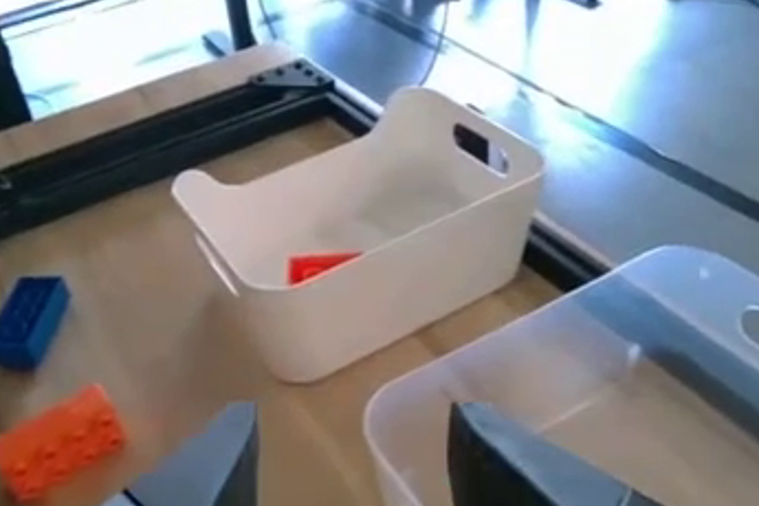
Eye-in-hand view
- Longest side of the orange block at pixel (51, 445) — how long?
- Approx. 2.6 inches.
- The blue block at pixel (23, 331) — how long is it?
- Approx. 2.7 inches.
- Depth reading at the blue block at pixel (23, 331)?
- Approx. 17.5 inches.
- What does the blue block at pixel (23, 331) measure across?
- Approx. 1.6 inches.
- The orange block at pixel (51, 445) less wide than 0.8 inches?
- No.
